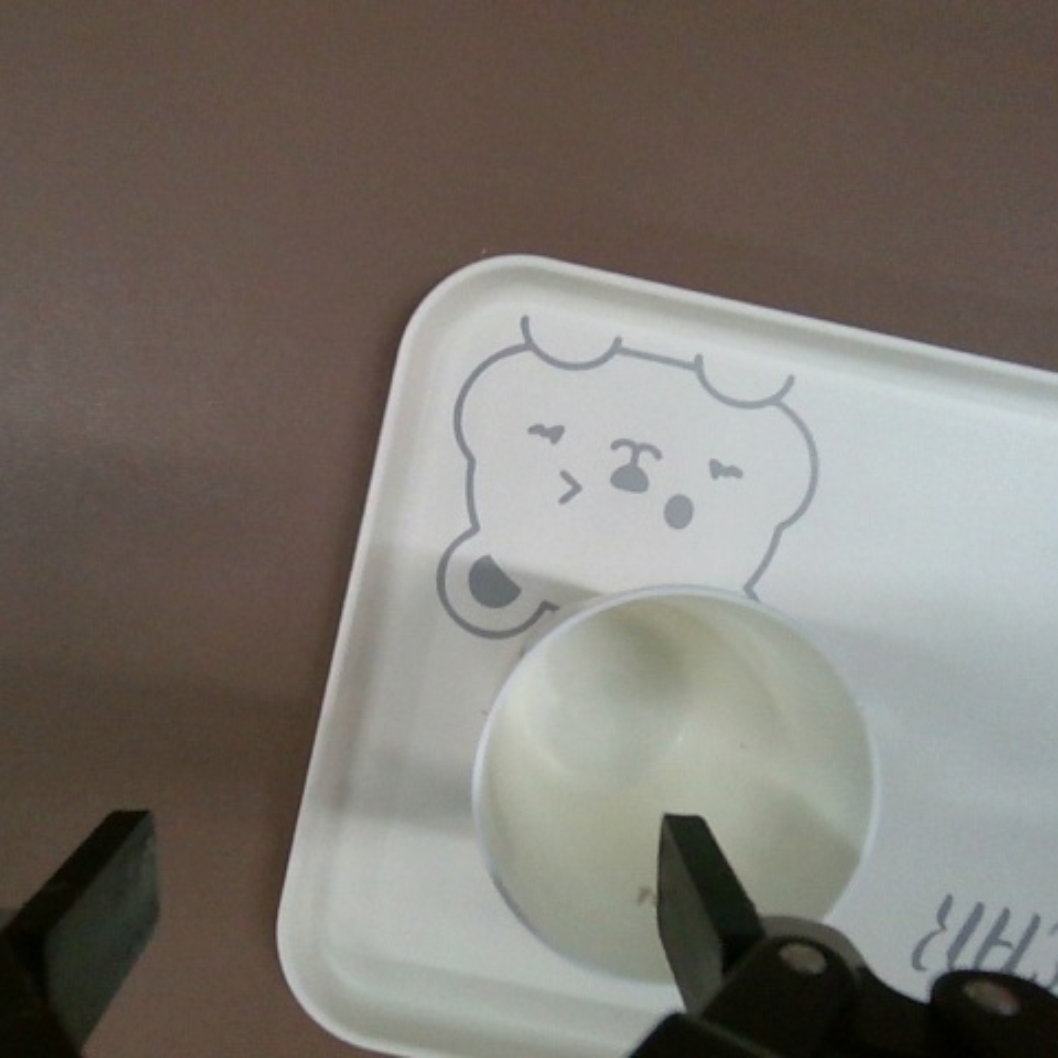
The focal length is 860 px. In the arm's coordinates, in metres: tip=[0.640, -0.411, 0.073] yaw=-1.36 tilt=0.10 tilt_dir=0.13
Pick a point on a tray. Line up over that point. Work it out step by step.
Tray: at (946, 512)
Going straight down, the gripper lands at: (423, 761)
Gap right in the image: about 0.150 m
Gap up in the image: about 0.068 m
Image right, in the arm's axes = (cos(yaw), sin(yaw)) = (cos(-1.36), sin(-1.36)) = (0.209, -0.978)
Image up, in the arm's axes = (-sin(yaw), cos(yaw)) = (0.978, 0.209)
Move = gap right * image right + gap up * image up = 0.150 * (0.209, -0.978) + 0.068 * (0.978, 0.209) = (0.098, -0.132) m
Goal = tip + move = (0.640, -0.411) + (0.098, -0.132) = (0.738, -0.543) m
Length of the move = sqrt(0.098^2 + (-0.132)^2) = 0.164 m
Already lined up (within 0.02 m)? 0.164 >= 0.02, so no
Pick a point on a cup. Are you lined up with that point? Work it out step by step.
Cup: at (662, 699)
Going straight down, the gripper lands at: (423, 761)
Gap right in the image: about 0.068 m
Gap up in the image: about 0.016 m
Image right, in the arm's axes = (cos(yaw), sin(yaw)) = (cos(-1.36), sin(-1.36)) = (0.209, -0.978)
Image up, in the arm's axes = (-sin(yaw), cos(yaw)) = (0.978, 0.209)
Move = gap right * image right + gap up * image up = 0.068 * (0.209, -0.978) + 0.016 * (0.978, 0.209) = (0.030, -0.063) m
Goal = tip + move = (0.640, -0.411) + (0.030, -0.063) = (0.670, -0.474) m
Length of the move = sqrt(0.030^2 + (-0.063)^2) = 0.070 m
Lined up (within 0.02 m)? 0.070 >= 0.02, so no
